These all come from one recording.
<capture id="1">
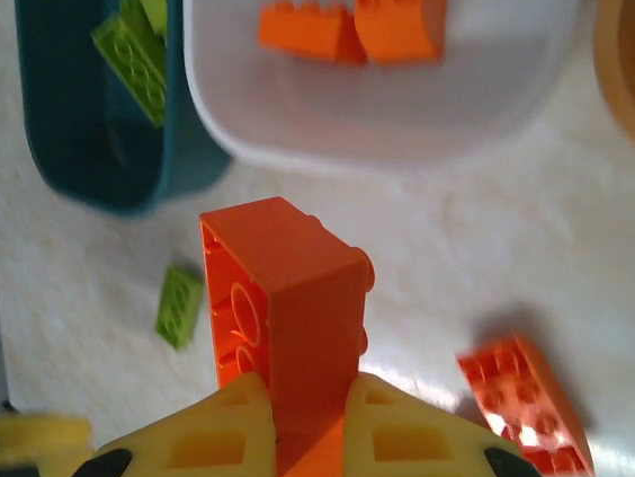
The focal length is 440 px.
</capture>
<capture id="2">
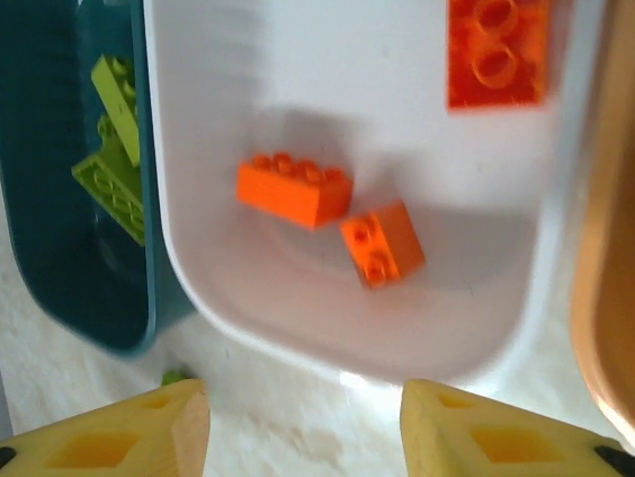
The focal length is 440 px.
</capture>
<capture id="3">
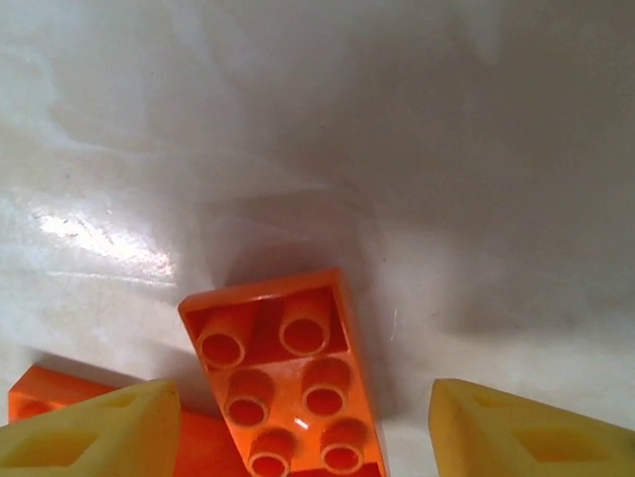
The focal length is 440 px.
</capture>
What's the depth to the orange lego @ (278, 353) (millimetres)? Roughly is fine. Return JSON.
{"answer_mm": 88}

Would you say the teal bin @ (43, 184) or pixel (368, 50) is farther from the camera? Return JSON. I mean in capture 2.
{"answer": "teal bin @ (43, 184)"}

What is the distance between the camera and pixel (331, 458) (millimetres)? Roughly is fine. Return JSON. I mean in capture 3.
{"answer_mm": 96}

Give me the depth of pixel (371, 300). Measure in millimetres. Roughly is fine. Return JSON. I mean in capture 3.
{"answer_mm": 104}

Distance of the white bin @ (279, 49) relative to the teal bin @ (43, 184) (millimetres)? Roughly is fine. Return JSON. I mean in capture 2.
{"answer_mm": 209}

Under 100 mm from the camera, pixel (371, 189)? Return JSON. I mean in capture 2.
{"answer": false}

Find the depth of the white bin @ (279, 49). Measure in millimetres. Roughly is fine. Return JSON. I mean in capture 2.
{"answer_mm": 222}

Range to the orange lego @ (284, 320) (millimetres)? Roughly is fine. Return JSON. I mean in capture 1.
{"answer_mm": 74}

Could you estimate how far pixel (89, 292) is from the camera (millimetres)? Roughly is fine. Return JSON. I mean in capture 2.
{"answer_mm": 318}

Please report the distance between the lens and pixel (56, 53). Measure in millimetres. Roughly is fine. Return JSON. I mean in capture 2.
{"answer_mm": 296}

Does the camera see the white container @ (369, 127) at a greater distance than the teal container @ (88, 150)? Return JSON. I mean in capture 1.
{"answer": false}

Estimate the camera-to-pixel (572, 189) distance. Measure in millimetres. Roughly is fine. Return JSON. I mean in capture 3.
{"answer_mm": 91}

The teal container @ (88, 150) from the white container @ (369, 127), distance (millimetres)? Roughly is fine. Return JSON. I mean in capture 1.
{"answer_mm": 230}

